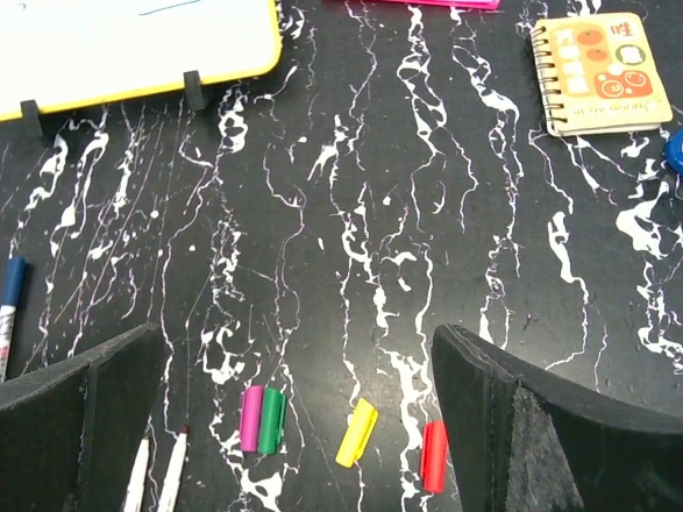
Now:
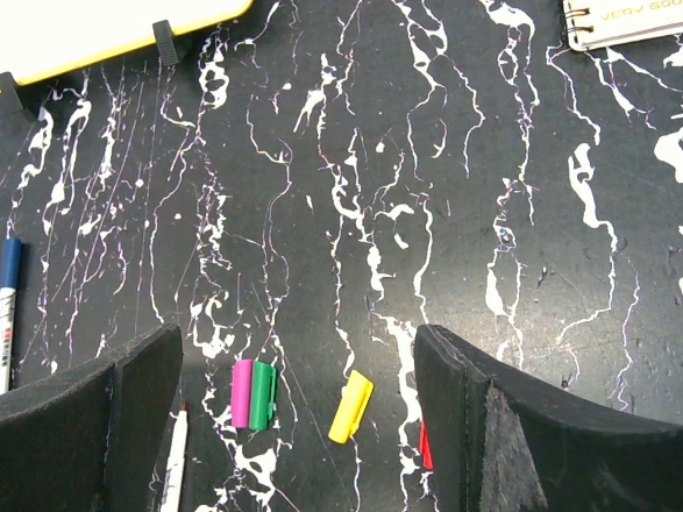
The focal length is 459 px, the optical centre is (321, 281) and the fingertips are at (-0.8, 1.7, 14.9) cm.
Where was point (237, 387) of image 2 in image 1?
[247, 412]
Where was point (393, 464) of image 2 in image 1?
[395, 489]
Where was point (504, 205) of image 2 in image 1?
[494, 258]
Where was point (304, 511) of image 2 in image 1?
out of view
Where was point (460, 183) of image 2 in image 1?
[457, 237]
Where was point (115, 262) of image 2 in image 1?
[125, 287]
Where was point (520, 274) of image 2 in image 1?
[508, 318]
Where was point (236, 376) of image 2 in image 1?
[246, 401]
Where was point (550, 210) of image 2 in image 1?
[533, 265]
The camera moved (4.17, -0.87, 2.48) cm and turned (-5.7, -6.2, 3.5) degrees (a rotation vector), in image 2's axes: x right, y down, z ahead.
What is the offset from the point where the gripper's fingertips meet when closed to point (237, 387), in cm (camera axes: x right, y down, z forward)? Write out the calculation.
Match in image 1: (247, 412)
Lens distortion: small
With the camera's turn undone = (247, 412) rotated by (5.7, 6.2, -3.5) degrees = (305, 365)
Disparity in x = 305 - 237 = 68 px
Pixels from centre = 305 - 321 = -16 px
Depth = (focal length · move right - pixels from centre · move ahead) / disparity = (459 · 4.17 - (-16) · 2.48) / 68 = (1914.03 - (-39.68)) / 68 = 1953.71 / 68 = 28.7 cm
Right of the camera = (x - centre x) · depth / focal length = (237 - 321) · 28.7 / 459 = -5.3 cm
Down from the camera = (y - centre y) · depth / focal length = (387 - 281) · 28.7 / 459 = 6.6 cm
Offset = (right, down, depth) - fingertips = (-5.3, 6.6, 28.7) - (-0.8, 1.7, 14.9) = (-4.5, 4.9, 13.8) cm
Would closing now pinch that exact spot? no
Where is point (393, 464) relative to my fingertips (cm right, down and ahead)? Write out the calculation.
Match in image 1: (395, 489)
Lens distortion: small
With the camera's turn undone = (395, 489) rotated by (5.7, 6.2, -3.5) degrees = (454, 434)
Disparity in x = 454 - 393 = 61 px
Pixels from centre = 454 - 321 = 133 px
Depth = (focal length · move right - pixels from centre · move ahead) / disparity = (459 · 4.17 - 133 · 2.48) / 61 = (1914.03 - 329.84) / 61 = 1584.19 / 61 = 26.0 cm
Right of the camera = (x - centre x) · depth / focal length = (393 - 321) · 26.0 / 459 = 4.1 cm
Down from the camera = (y - centre y) · depth / focal length = (464 - 281) · 26.0 / 459 = 10.4 cm
Offset = (right, down, depth) - fingertips = (4.1, 10.4, 26.0) - (-0.8, 1.7, 14.9) = (4.9, 8.7, 11.1) cm
Would closing now pinch that exact spot? no
